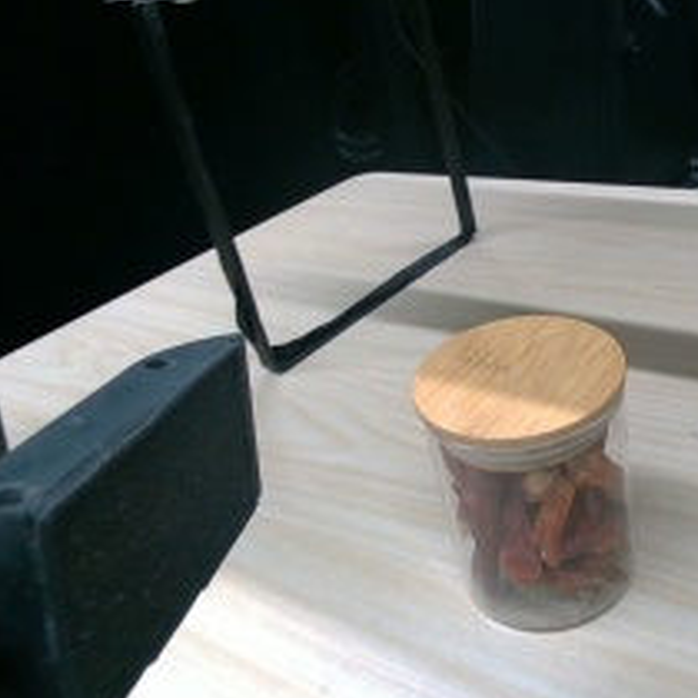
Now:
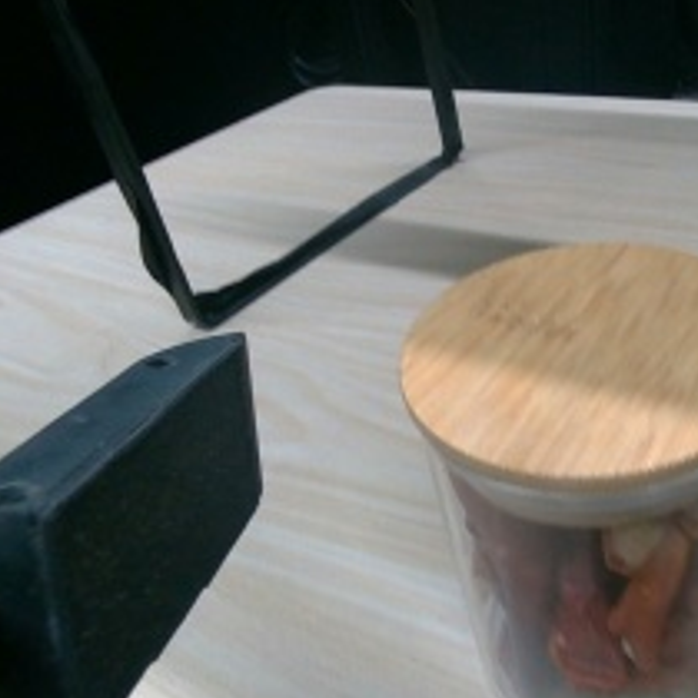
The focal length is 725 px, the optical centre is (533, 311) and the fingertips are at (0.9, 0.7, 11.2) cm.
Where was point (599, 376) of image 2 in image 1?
[519, 390]
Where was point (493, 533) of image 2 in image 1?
[466, 485]
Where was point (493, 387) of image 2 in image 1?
[462, 396]
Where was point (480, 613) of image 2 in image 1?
[462, 547]
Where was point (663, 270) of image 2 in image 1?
[568, 333]
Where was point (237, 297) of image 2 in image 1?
[301, 349]
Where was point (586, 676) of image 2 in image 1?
[520, 571]
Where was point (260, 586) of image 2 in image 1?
[322, 541]
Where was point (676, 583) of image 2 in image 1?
[567, 511]
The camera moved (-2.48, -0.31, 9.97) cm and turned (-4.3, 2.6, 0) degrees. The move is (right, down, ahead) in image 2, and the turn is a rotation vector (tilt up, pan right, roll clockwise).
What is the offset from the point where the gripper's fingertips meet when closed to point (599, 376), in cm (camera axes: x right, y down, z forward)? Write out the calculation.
Same point in image 1: (519, 390)
Lens distortion: small
With the camera's turn undone = (519, 390) rotated by (4.3, -2.6, 0) degrees = (486, 335)
Parallax in x = 486 - 599 = -113 px
Pixels from centre = 486 - 533 = -47 px
Depth = (focal length × move right - pixels from centre × move ahead) / parallax = (725 × (-2.48) - (-47) × 9.97) / (-113) = (-1798 - (-468.59)) / (-113) = -1329.41 / (-113) = 11.8 cm
Right of the camera = (x - centre x) × depth / focal length = (599 - 533) × 11.8 / 725 = 1.1 cm
Down from the camera = (y - centre y) × depth / focal length = (376 - 311) × 11.8 / 725 = 1.1 cm
From the fingertips = (right, down, depth) - fingertips = (1.1, 1.1, 11.8) - (0.9, 0.7, 11.2) = (0.2, 0.4, 0.6) cm
Would closing now pinch that exact spot? yes
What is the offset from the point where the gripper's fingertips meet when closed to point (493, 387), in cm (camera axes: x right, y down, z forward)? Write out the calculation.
Same point in image 1: (462, 396)
Lens distortion: small
With the camera's turn undone = (462, 396) rotated by (4.3, -2.6, 0) degrees = (429, 342)
Parallax in x = 429 - 493 = -64 px
Pixels from centre = 429 - 533 = -104 px
Depth = (focal length × move right - pixels from centre × move ahead) / parallax = (725 × (-2.48) - (-104) × 9.97) / (-64) = (-1798 - (-1036.88)) / (-64) = -761.12 / (-64) = 11.9 cm
Right of the camera = (x - centre x) × depth / focal length = (493 - 533) × 11.9 / 725 = -0.7 cm
Down from the camera = (y - centre y) × depth / focal length = (387 - 311) × 11.9 / 725 = 1.2 cm
From the fingertips = (right, down, depth) - fingertips = (-0.7, 1.2, 11.9) - (0.9, 0.7, 11.2) = (-1.6, 0.5, 0.7) cm
Would closing now pinch that exact spot? yes
